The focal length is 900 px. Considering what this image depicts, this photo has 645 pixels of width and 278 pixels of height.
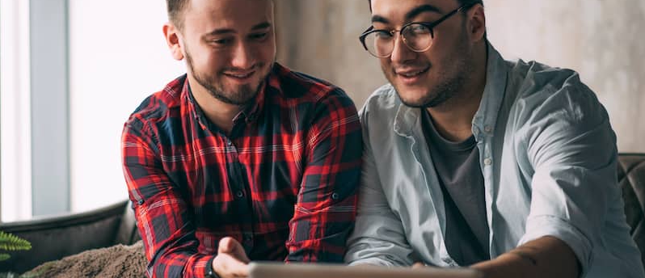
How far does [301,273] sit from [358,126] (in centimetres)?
79

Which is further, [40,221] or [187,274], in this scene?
[40,221]

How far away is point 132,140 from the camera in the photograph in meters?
1.91

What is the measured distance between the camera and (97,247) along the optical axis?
92.3 inches

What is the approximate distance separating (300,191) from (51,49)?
170cm

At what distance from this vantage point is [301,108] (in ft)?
6.11

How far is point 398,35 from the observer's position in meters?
1.79

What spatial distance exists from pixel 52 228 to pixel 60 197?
1082mm

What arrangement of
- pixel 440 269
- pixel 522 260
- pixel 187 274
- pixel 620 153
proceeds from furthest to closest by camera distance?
pixel 620 153, pixel 187 274, pixel 522 260, pixel 440 269

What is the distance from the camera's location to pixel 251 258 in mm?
1893

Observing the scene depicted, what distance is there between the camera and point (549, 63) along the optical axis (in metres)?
2.95

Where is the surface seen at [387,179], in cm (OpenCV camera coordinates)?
(14, 9, 191)

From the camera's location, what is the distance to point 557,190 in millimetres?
1579

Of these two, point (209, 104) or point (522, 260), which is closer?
point (522, 260)

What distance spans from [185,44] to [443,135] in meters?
0.57

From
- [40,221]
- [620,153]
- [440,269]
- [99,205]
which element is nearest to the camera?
[440,269]

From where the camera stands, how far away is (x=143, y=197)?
73.5 inches

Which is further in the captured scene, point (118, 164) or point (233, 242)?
point (118, 164)

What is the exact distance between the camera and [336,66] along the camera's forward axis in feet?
11.8

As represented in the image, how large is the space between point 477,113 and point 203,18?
580 mm

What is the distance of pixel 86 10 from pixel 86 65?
196 mm

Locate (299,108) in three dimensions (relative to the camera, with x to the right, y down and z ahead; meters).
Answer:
(-0.05, -0.06, 1.87)

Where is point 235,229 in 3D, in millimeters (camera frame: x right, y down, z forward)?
(-184, 193, 1901)
